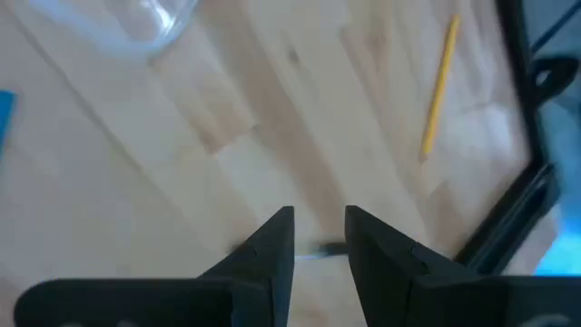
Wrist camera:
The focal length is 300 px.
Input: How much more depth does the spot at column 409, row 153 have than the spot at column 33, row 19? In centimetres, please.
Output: 15.7 cm
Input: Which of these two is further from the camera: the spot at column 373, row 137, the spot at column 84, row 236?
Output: the spot at column 373, row 137
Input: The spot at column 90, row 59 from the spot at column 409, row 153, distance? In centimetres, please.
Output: 29.4 cm
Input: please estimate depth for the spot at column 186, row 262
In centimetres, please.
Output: 21.7 cm
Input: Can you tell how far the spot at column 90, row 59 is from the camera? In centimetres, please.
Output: 17.7 cm
